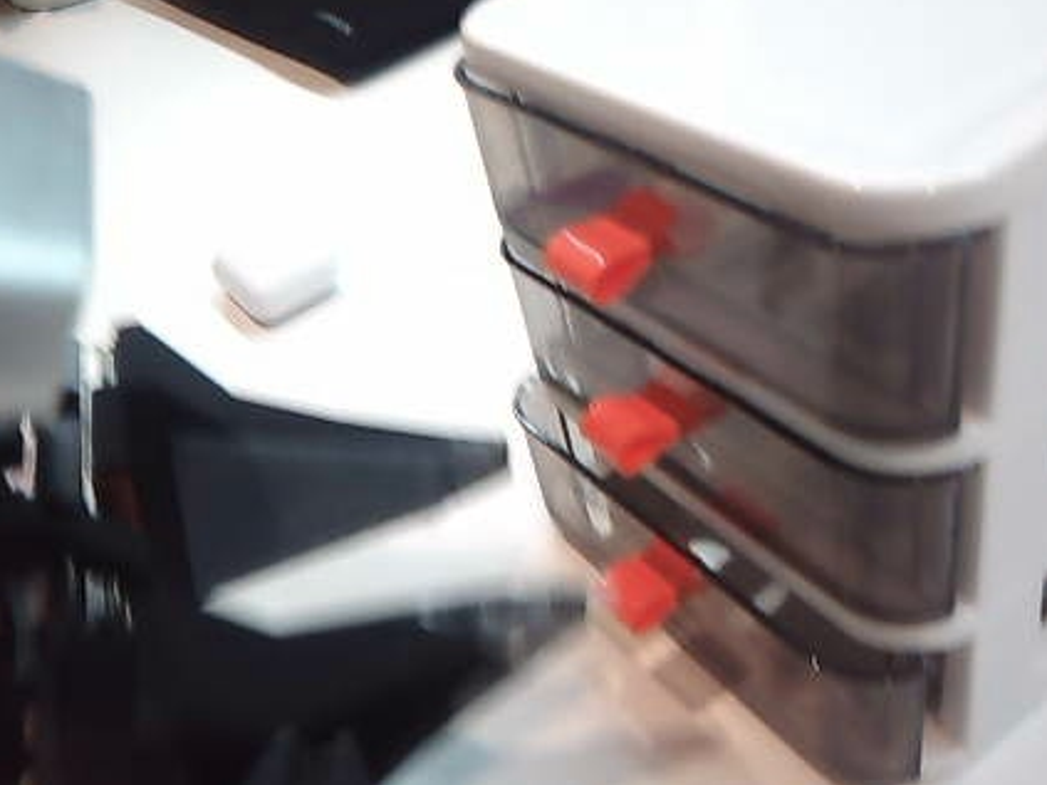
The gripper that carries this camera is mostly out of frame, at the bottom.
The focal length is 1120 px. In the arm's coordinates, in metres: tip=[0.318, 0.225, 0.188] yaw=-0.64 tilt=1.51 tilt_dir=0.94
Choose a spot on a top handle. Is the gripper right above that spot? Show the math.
Top handle: at (605, 258)
Going straight down, the gripper lands: below the picture
Offset right in the picture ≈ 0.036 m
Offset up in the picture ≈ 0.128 m
Picture right, in the arm's axes = (cos(yaw), sin(yaw)) = (cos(-0.64), sin(-0.64)) = (0.802, -0.597)
Picture up, in the arm's axes = (-sin(yaw), cos(yaw)) = (0.597, 0.802)
Move = offset right × picture right + offset up × picture up = 0.036 × (0.802, -0.597) + 0.128 × (0.597, 0.802) = (0.105, 0.081) m
Target = tip + move = (0.318, 0.225) + (0.105, 0.081) = (0.423, 0.306) m
Distance to move = √(0.105² + 0.081²) = 0.133 m
Lined up (within 0.02 m)? 0.133 ≥ 0.02, so no
